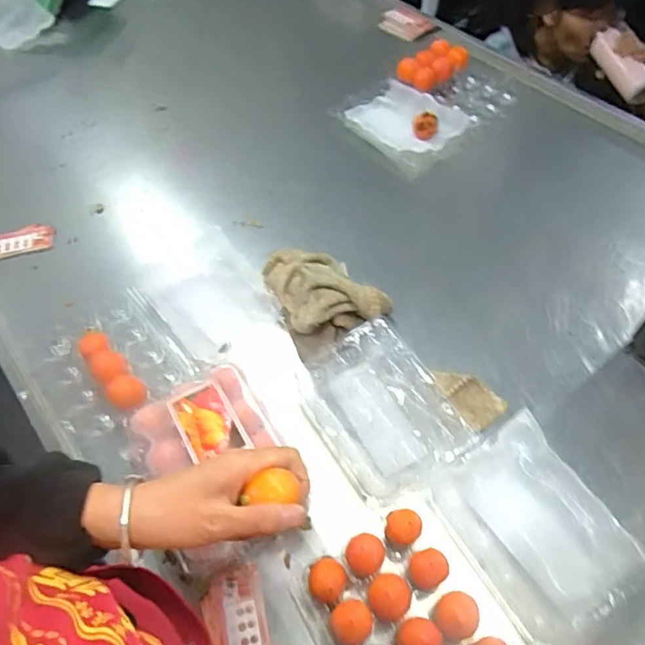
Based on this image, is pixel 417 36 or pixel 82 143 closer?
pixel 82 143

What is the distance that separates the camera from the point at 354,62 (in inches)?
63.04

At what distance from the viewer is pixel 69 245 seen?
850 mm

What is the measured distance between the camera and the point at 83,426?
65.6 cm

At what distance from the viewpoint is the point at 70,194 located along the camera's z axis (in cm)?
95.0

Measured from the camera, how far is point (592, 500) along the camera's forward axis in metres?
0.55

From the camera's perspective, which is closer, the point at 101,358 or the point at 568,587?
the point at 568,587

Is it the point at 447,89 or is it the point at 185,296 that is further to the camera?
the point at 447,89

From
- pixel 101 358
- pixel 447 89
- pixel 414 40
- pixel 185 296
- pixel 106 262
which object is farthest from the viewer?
pixel 414 40

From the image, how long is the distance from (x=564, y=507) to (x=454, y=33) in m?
1.03

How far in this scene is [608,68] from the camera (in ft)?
3.74

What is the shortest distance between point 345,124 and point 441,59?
233 mm

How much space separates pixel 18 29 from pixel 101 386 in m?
1.02

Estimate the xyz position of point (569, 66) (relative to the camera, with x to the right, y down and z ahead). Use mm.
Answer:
(591, -612, 1270)

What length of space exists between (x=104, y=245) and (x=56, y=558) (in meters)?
0.62

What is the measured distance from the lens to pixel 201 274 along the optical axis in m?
0.78

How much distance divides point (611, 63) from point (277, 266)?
2.987 feet

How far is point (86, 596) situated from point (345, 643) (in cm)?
27.6

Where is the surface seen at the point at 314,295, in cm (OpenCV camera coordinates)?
(-1.0, -3.5, 68.6)

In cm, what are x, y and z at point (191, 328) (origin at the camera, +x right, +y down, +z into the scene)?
(-18.5, 0.9, 74.3)

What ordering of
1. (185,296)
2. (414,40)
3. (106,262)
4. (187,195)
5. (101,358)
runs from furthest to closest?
(414,40)
(187,195)
(106,262)
(185,296)
(101,358)

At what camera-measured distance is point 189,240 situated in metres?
0.83

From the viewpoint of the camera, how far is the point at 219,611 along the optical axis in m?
0.53
